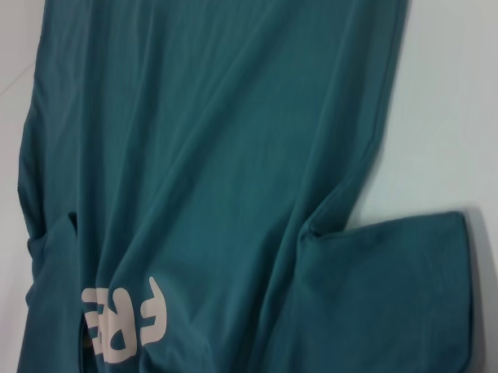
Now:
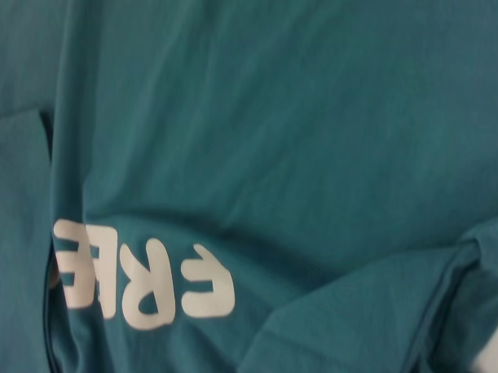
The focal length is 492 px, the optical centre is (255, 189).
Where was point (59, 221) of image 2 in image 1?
[83, 290]
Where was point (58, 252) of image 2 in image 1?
[86, 314]
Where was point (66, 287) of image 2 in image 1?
[93, 339]
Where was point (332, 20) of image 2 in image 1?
[223, 77]
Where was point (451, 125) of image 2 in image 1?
[301, 119]
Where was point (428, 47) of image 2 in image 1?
[277, 71]
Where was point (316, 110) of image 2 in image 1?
[223, 143]
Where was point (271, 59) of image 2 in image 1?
[194, 119]
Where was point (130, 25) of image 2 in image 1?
[117, 132]
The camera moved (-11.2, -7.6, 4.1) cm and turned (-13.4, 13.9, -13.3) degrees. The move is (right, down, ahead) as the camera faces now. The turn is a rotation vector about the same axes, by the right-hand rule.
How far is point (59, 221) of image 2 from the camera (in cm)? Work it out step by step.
In image 1: (83, 290)
Lens distortion: small
Without the rotation = (83, 290) rotated by (13.4, -13.9, 13.3) degrees = (-71, 117)
Disparity in x = -71 - 59 = -130 px
Pixels from centre = -71 - 255 = -326 px
Depth = (focal length * move right - pixels from centre * move ahead) / disparity = (492 * (-11.2) - (-326) * 4.1) / (-130) = (-5510.4 - (-1336.6)) / (-130) = -4173.8 / (-130) = 32.1 cm
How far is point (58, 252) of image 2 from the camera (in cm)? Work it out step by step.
In image 1: (86, 314)
Lens distortion: small
Without the rotation = (86, 314) rotated by (13.4, -13.9, 13.3) degrees = (-70, 144)
Disparity in x = -70 - 58 = -128 px
Pixels from centre = -70 - 255 = -325 px
Depth = (focal length * move right - pixels from centre * move ahead) / disparity = (492 * (-11.2) - (-325) * 4.1) / (-128) = (-5510.4 - (-1332.5)) / (-128) = -4177.9 / (-128) = 32.6 cm
